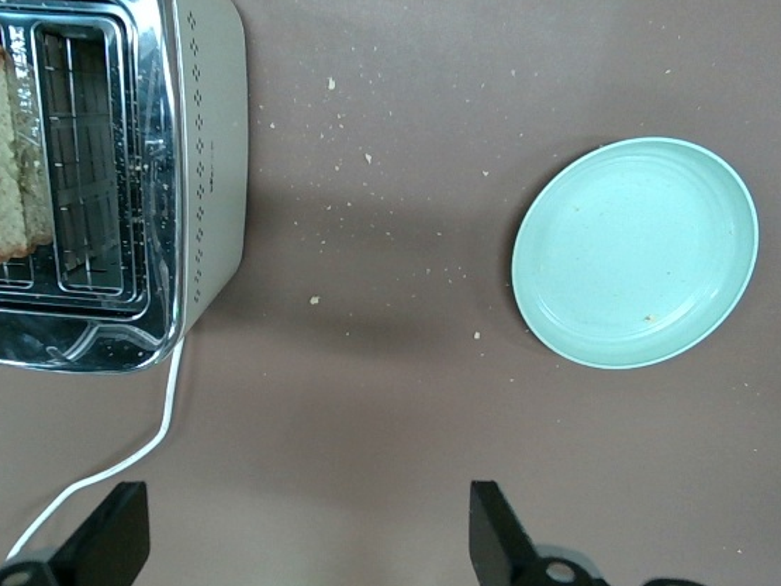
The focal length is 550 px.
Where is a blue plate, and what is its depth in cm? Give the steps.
Pixel: (636, 251)
Opposite edges: (545, 342), (725, 162)
Size in the image = sqrt((725 - 545)^2 + (342 - 162)^2) = 255 px
Physical size: about 20.0 cm
Depth = focal length * physical size / size in the image = 550 * 20.0 / 255 = 43.1 cm
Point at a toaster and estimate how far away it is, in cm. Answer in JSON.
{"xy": [123, 44], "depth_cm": 26.2}
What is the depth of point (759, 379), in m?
0.503
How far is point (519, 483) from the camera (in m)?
0.551
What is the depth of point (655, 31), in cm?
41.2
